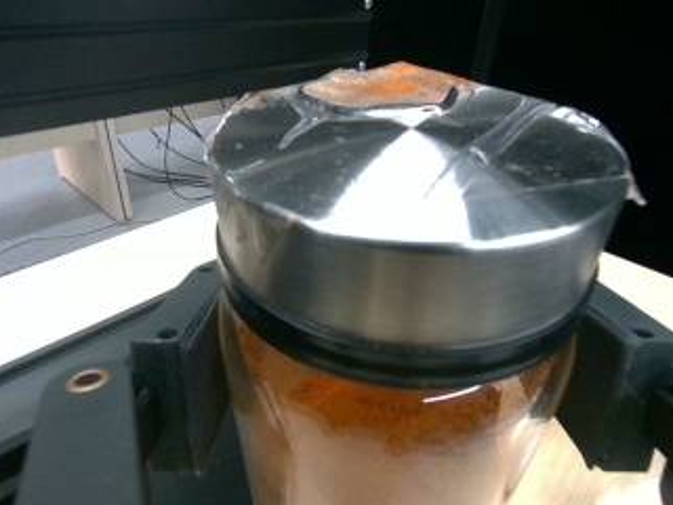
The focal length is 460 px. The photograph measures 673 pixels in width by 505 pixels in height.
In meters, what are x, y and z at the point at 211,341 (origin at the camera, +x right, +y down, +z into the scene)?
(-0.022, 0.016, 0.081)

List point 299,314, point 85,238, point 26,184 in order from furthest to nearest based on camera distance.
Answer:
point 26,184, point 85,238, point 299,314

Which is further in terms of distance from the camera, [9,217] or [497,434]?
[9,217]

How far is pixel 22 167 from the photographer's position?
2026 mm

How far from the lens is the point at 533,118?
7.5 centimetres

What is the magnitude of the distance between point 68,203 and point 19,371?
5.514 feet

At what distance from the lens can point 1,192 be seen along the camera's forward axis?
182.0cm

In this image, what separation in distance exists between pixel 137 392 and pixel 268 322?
2.8 centimetres

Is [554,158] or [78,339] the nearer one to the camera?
[554,158]

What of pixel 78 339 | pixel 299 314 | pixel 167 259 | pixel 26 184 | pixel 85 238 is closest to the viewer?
pixel 299 314

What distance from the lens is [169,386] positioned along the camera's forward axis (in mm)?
73

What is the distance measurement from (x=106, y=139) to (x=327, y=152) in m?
1.710

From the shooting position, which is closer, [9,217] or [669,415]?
[669,415]

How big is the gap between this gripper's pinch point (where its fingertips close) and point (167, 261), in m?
0.396

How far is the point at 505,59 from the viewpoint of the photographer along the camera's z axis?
3.394ft

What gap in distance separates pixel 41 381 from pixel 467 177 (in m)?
0.366

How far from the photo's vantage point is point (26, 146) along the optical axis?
138.9 cm

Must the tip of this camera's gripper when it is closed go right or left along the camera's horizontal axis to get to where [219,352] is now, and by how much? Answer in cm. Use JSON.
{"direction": "left", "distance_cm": 3.3}

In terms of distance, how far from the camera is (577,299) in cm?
6.3

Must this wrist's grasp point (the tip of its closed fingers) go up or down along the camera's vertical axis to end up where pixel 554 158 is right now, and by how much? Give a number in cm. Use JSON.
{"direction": "up", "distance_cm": 2.1}

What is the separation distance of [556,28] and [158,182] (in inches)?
63.59

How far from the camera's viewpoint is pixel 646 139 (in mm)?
901

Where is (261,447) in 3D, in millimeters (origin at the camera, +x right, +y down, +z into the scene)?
(-13, 33, 77)

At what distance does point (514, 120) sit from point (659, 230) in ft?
3.539

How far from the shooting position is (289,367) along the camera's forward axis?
0.063 meters

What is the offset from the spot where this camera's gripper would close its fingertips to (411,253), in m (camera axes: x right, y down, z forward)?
(-0.003, -0.008, -0.064)

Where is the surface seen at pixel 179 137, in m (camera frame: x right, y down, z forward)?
(-0.715, -0.525, 2.099)
